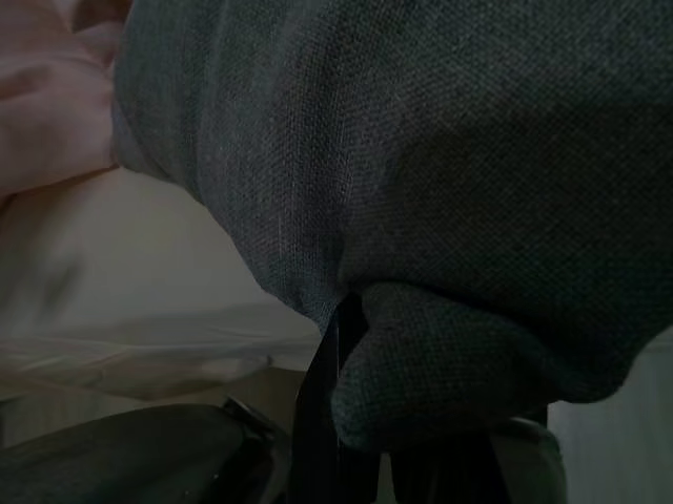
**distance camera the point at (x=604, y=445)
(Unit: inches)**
21.8in or so.

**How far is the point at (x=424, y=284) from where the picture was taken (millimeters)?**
64mm.

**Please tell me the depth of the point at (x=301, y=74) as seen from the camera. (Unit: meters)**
Close to 0.070m.

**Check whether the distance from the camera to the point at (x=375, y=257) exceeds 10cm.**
no

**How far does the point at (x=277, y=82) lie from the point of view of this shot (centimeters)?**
7.5cm.

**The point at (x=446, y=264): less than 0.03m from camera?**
no

